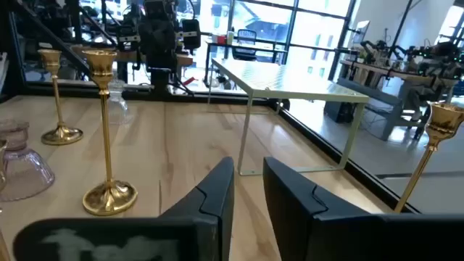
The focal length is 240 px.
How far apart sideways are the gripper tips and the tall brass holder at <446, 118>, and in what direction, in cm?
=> right: 19.2 centimetres
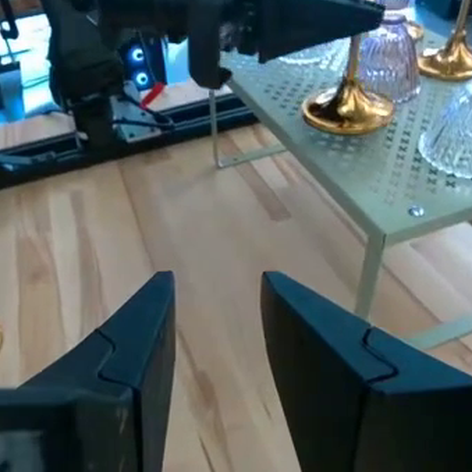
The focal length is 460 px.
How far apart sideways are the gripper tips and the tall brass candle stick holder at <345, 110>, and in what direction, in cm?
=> right: 11.5 centimetres
